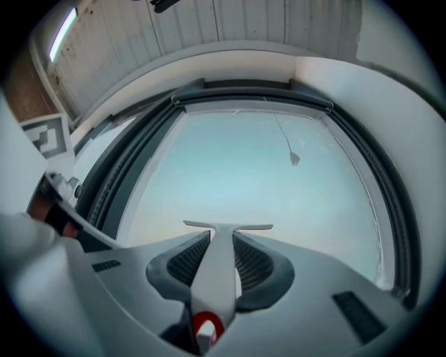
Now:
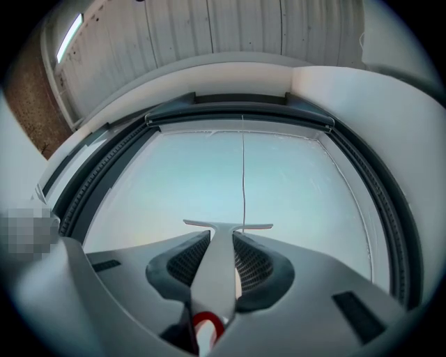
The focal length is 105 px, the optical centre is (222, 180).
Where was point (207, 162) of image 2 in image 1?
[240, 131]
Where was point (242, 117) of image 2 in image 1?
[262, 99]
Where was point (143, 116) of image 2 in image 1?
[168, 98]
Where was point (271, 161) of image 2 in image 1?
[287, 132]
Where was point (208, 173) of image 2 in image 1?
[244, 139]
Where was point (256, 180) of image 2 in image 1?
[281, 143]
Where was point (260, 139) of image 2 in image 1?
[276, 117]
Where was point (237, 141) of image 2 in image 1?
[258, 118]
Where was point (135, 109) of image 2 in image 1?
[142, 98]
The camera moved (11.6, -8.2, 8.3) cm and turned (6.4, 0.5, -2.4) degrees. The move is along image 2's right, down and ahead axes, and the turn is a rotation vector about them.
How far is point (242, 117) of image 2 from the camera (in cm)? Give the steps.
Same point in image 1: (262, 99)
Lens distortion: too large to triangulate
Depth ~ 33.2 cm
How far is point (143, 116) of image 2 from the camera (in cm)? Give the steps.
Same point in image 1: (168, 98)
Lens distortion: too large to triangulate
Depth ~ 39.0 cm
